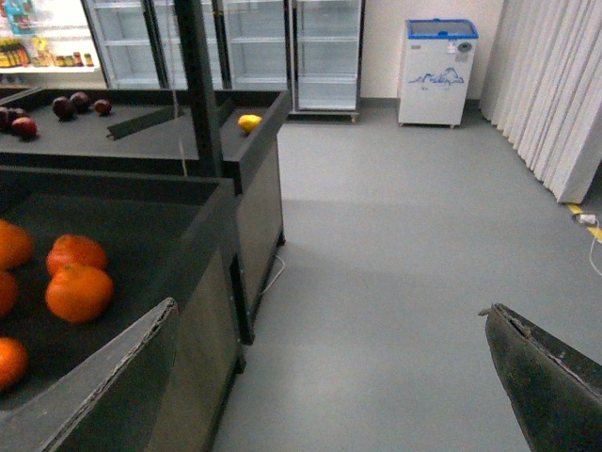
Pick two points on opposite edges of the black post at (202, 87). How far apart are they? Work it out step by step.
Actual size ≈ 5.4 cm
Edges: (188, 90), (212, 86)
Apparent size = √((212 - 188)² + (90 - 86)²) = 24 px
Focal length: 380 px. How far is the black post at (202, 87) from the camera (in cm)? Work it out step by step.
Depth = focal length · actual size / apparent size = 380 · 5.4 / 24 = 85.5 cm
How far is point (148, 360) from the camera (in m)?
0.082
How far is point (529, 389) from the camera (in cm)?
8.3
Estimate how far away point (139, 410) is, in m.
0.080
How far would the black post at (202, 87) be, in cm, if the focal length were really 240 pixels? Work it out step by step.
Depth = focal length · actual size / apparent size = 240 · 5.4 / 24 = 54.0 cm
